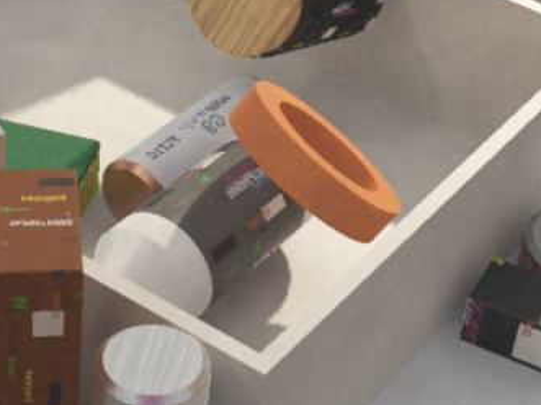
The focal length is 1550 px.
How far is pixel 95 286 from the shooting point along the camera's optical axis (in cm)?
76.9

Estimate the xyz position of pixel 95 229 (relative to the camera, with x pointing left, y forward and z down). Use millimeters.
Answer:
(109, 976, 17)

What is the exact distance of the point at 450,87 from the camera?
108.4cm

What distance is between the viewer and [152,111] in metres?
1.08

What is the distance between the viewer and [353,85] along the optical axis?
3.706 feet

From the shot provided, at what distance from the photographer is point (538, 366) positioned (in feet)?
3.00

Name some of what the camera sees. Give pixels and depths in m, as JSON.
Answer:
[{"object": "bottle", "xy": [203, 231], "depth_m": 0.877}]

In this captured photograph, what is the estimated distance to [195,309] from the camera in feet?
2.86

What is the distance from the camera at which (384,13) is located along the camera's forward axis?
1087 mm

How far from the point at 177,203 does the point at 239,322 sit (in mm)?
87

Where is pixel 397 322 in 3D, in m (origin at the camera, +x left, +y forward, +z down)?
(-0.071, 0.863, 0.067)

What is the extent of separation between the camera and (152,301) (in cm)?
75.8
